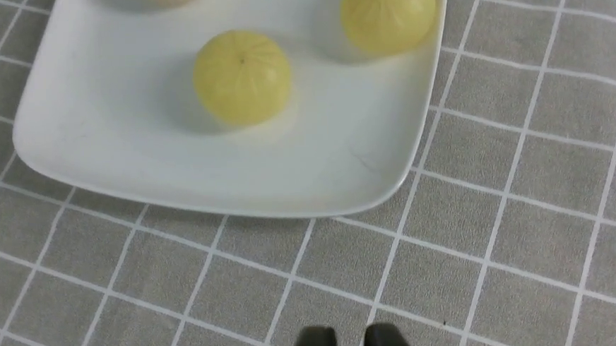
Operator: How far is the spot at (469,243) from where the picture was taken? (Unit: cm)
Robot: 34.4 cm
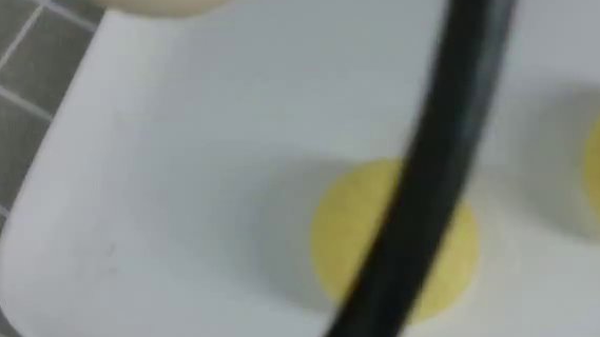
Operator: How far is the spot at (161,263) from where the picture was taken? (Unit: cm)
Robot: 35.1 cm
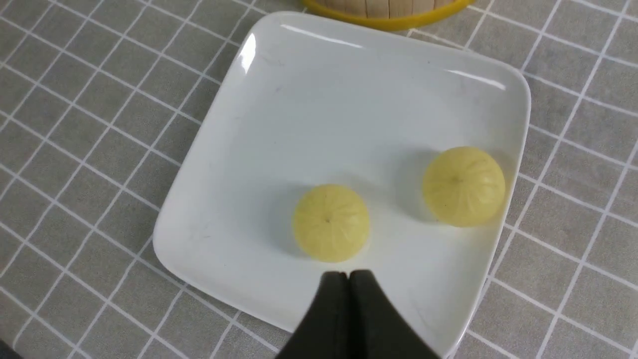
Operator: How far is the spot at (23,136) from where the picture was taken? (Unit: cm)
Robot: 42.7 cm
